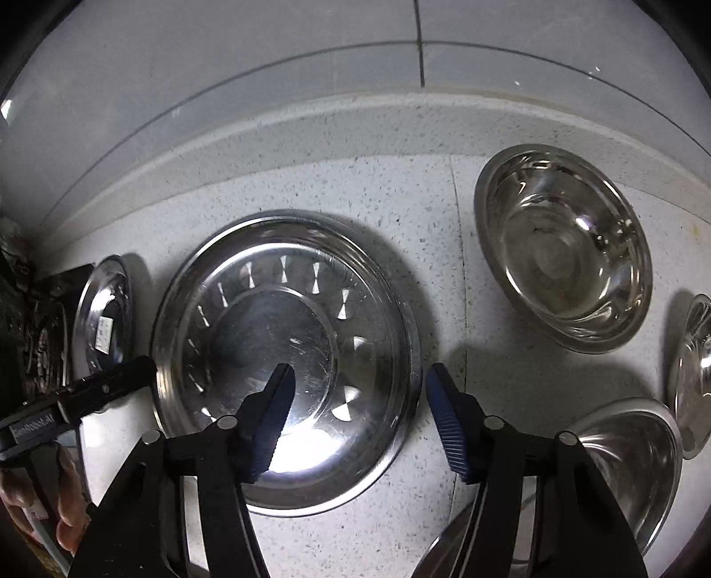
- farther item, point (x=466, y=321) vs point (x=307, y=289): Point (x=307, y=289).
- distance between point (x=393, y=135) and point (x=491, y=137): 70 mm.
- point (x=466, y=321) / point (x=369, y=412) distance: 72 mm.
- measured depth of point (x=512, y=158): 124 mm.
